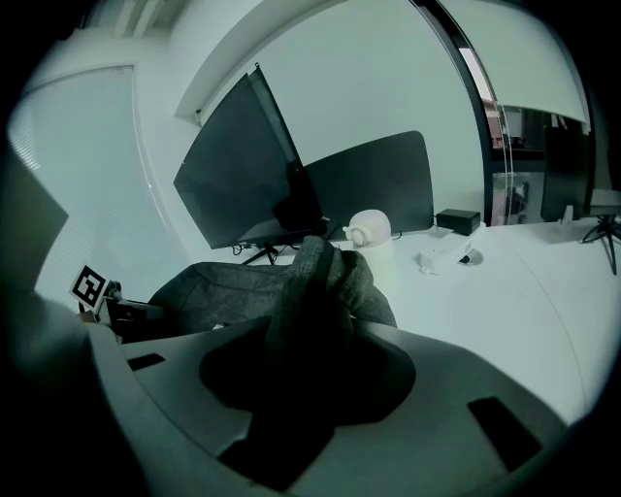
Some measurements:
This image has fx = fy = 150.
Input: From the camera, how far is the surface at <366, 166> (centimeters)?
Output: approximately 30.5 centimeters
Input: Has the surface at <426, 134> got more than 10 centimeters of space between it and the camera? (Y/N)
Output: Y
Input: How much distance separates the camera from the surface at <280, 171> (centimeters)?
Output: approximately 26.2 centimeters
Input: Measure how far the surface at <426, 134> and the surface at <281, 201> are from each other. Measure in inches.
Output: approximately 19.3 inches
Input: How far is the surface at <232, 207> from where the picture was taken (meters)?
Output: approximately 0.383 meters
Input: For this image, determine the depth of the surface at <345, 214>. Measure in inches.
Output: approximately 15.6 inches
